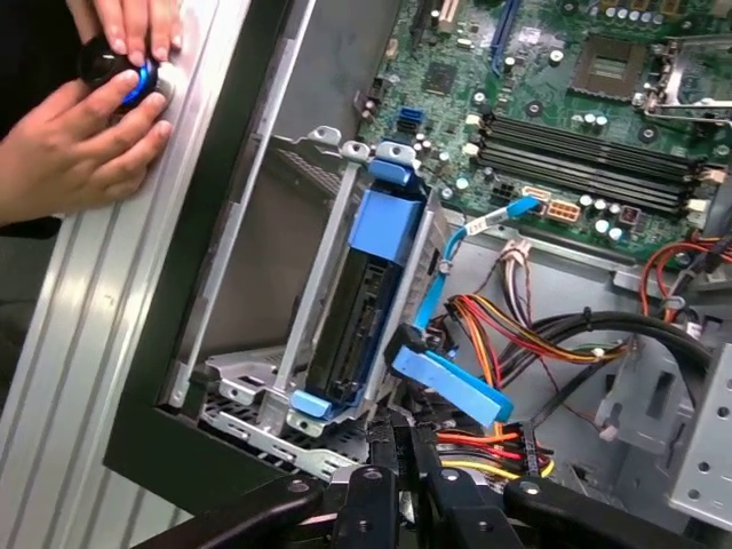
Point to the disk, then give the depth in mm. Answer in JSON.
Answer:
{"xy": [360, 302], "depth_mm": 201}

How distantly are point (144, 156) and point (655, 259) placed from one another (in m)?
0.41

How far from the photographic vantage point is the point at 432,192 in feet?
0.68

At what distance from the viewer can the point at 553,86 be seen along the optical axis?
12.58 inches

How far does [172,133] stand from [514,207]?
32.1cm

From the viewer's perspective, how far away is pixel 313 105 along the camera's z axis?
0.913ft

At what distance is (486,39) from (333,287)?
246mm

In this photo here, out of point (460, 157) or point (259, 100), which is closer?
point (259, 100)

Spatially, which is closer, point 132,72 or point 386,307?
point 386,307

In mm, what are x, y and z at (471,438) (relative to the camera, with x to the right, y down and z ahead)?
(40, 61, 173)

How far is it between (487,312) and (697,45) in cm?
22.5

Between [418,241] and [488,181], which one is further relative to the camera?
[488,181]

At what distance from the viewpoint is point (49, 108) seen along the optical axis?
1.247 feet

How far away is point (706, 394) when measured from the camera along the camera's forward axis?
0.16m

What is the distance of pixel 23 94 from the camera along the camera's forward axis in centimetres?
43.9

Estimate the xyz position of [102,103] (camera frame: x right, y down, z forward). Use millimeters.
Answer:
(-222, -149, 377)

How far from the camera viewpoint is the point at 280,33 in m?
0.20

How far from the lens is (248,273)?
267 millimetres
